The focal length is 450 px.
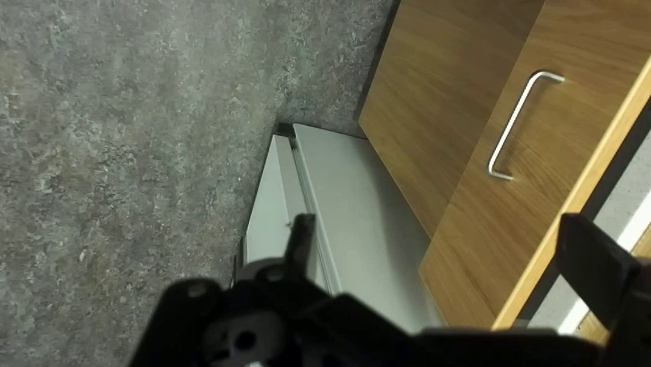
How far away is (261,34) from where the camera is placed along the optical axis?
107.0 cm

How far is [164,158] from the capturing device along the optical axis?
1.191m

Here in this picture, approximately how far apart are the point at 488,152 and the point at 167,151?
91.9cm

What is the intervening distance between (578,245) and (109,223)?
130.9 centimetres

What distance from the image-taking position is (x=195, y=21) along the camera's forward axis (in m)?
1.044

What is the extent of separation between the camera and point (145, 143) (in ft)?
3.830

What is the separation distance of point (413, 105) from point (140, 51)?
67.1 centimetres

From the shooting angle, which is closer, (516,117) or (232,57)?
(516,117)

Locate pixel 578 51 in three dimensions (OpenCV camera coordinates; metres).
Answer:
(0.222, -0.116, 0.379)

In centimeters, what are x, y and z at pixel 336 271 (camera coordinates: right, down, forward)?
(1.6, 12.3, 63.2)

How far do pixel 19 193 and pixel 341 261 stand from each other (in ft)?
3.173

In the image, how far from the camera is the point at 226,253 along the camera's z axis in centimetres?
134.9

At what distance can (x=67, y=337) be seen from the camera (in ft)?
4.668

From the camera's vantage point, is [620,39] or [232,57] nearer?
[620,39]

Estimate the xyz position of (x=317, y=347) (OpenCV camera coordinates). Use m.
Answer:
(-0.002, 0.034, 0.093)

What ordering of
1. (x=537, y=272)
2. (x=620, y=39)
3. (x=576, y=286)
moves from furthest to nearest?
(x=537, y=272) > (x=620, y=39) > (x=576, y=286)

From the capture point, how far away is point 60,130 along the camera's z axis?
1130 millimetres

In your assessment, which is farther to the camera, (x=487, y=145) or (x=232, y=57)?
(x=232, y=57)

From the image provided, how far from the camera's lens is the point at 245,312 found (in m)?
0.114

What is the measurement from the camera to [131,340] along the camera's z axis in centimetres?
146.4

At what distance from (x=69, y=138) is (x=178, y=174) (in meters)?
0.269

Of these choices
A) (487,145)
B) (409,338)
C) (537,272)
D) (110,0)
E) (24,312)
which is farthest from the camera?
(24,312)

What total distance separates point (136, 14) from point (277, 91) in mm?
357
